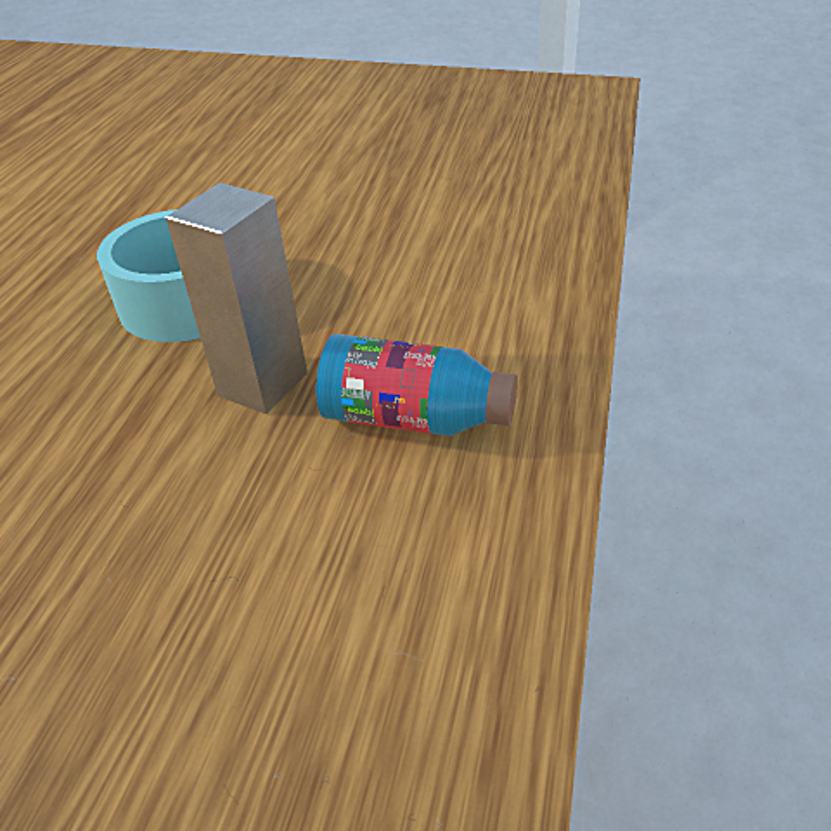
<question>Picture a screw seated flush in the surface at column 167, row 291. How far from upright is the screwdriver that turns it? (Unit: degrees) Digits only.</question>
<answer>90</answer>
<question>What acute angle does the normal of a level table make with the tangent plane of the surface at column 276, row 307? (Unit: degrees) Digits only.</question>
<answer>0</answer>
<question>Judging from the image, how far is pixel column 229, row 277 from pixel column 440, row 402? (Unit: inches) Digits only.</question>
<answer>5</answer>
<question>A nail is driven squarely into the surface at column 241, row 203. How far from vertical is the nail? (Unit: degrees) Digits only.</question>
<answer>0</answer>
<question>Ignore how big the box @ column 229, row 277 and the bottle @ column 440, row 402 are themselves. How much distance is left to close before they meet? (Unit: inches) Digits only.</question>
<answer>1</answer>
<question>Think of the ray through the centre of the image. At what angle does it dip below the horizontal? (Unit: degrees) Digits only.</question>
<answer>42</answer>
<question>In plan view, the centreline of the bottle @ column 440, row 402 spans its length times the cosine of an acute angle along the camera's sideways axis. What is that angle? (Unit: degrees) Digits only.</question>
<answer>15</answer>
